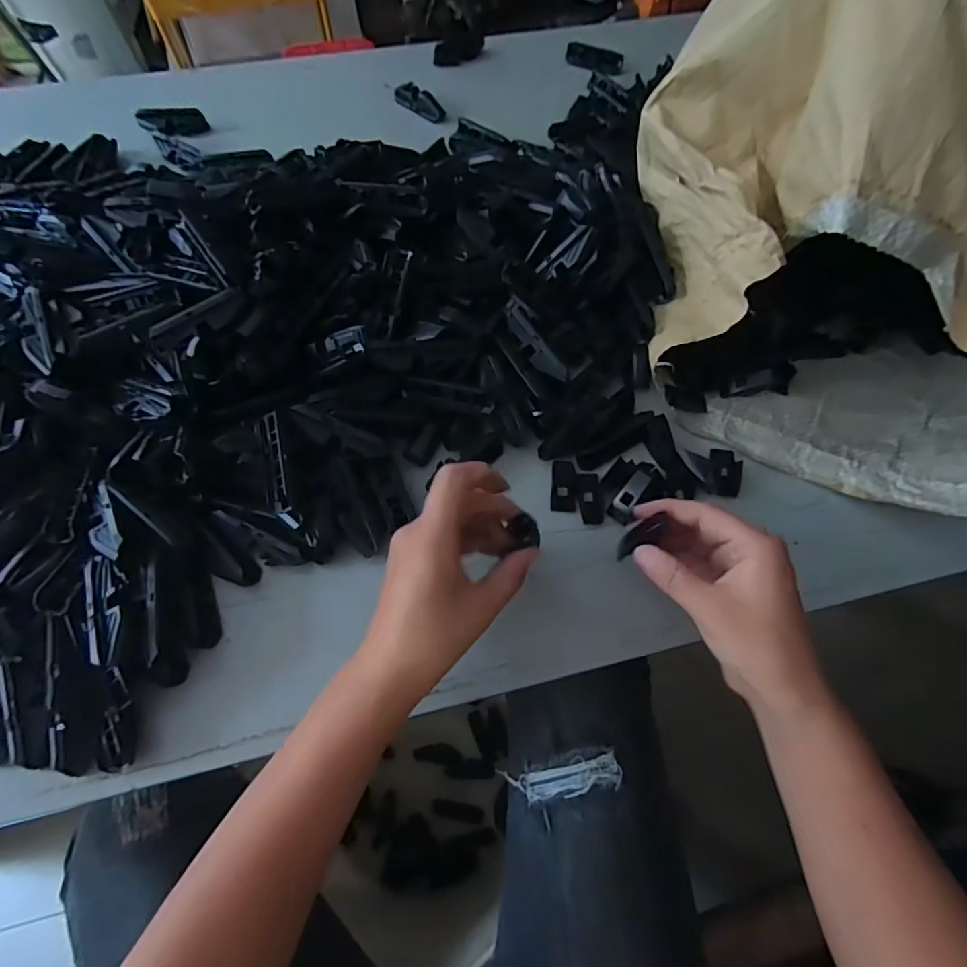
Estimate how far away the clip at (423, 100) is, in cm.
58.9
